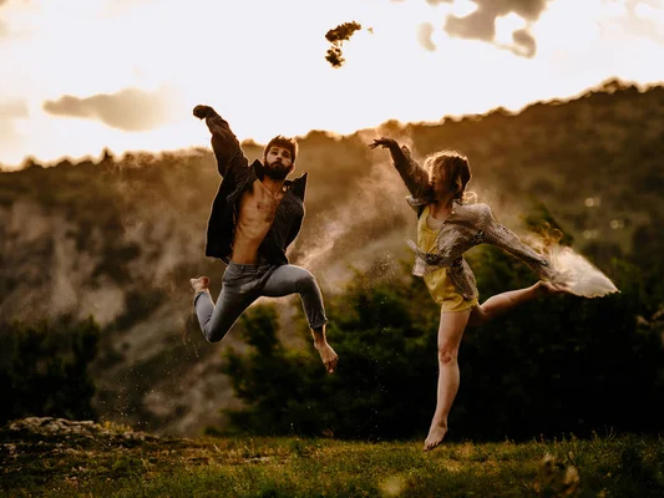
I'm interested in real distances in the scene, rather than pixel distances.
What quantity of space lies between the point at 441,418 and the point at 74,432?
730cm

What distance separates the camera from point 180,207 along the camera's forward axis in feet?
225

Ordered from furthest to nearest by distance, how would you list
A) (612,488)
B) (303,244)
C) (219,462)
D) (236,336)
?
(236,336) → (303,244) → (219,462) → (612,488)

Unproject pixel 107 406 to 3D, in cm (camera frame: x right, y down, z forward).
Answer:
(-1063, 747, 3904)

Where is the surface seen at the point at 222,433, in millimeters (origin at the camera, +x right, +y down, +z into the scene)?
(-3640, 6141, 27361)

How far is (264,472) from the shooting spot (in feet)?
28.9

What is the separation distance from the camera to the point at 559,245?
9.66 meters

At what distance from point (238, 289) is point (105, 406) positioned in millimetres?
31622

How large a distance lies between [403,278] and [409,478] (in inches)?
891

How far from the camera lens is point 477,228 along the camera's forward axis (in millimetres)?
8724

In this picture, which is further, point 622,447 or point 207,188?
point 207,188

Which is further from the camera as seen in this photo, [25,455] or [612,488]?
[25,455]

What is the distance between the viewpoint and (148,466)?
1101 centimetres

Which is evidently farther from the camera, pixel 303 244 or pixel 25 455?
pixel 303 244

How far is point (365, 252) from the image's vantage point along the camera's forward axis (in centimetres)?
6940

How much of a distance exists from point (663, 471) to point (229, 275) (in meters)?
4.54

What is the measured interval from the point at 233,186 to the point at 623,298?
26254 millimetres

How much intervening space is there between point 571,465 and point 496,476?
0.69m

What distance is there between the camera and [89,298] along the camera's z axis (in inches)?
2739

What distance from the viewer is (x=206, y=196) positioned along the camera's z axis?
204ft

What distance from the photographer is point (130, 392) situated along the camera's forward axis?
164ft

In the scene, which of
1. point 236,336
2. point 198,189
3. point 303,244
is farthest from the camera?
point 198,189

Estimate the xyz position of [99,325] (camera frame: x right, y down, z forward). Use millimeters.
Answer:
(-8626, 2836, 30476)
